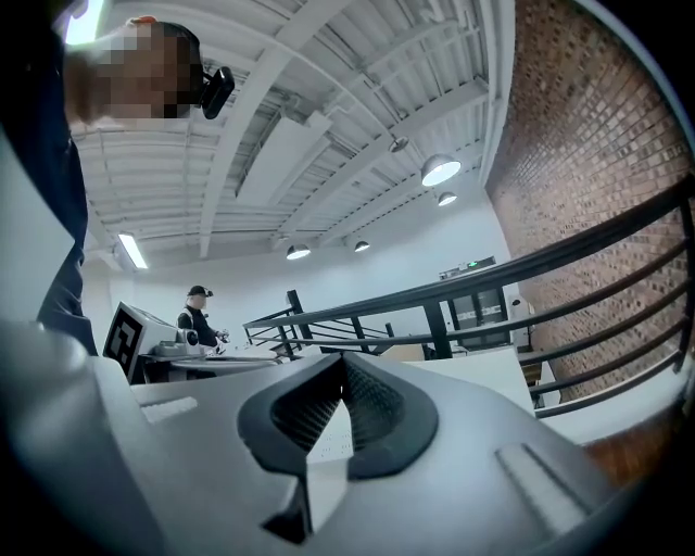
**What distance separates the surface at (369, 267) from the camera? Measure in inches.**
Its depth is about 239.9 inches.

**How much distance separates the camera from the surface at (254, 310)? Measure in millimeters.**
The surface at (254, 310) sits about 3807 millimeters away.

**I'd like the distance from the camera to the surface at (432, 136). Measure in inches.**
Looks like 87.3 inches.

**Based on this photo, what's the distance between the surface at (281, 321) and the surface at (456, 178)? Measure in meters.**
Looks like 5.751 meters.

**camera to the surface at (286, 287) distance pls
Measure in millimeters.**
Somewhere near 4523 millimeters.

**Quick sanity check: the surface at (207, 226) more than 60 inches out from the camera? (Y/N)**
Y

